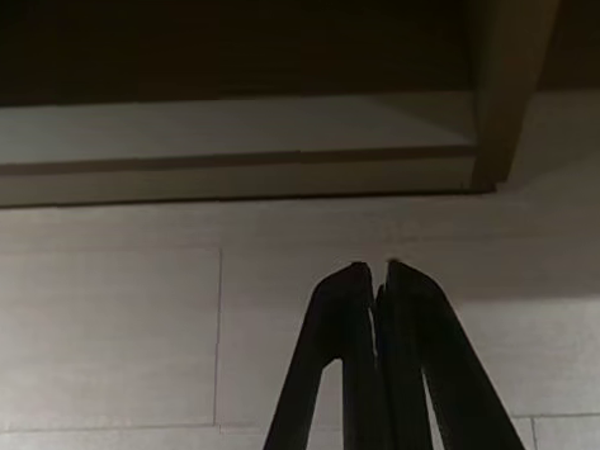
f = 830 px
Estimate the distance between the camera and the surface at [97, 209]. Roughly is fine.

around 89 centimeters

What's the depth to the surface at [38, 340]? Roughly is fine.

around 80 centimeters

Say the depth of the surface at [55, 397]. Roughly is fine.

around 77 centimeters

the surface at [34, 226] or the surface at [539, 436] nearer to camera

the surface at [539, 436]

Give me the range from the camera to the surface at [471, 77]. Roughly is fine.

around 86 centimeters

